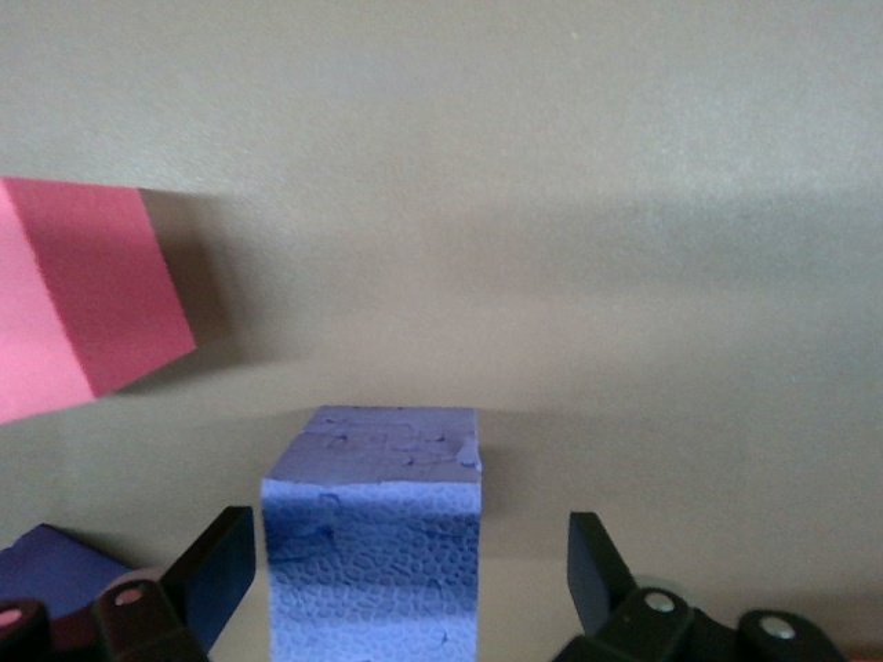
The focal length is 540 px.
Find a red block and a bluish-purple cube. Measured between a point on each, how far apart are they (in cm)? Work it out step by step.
Red block: at (93, 317), depth ~ 14.7 cm
Bluish-purple cube: at (373, 497), depth ~ 14.2 cm
Offset in the image plane ~ 9.2 cm
Depth offset = 14.7 - 14.2 = 0.5 cm
Distance = sqrt(offset in the image plane**2 + depth offset**2) = sqrt(9.2**2 + 0.5**2) = 9.2 cm
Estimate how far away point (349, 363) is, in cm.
19.7
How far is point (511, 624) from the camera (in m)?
0.22
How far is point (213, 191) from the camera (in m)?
0.18
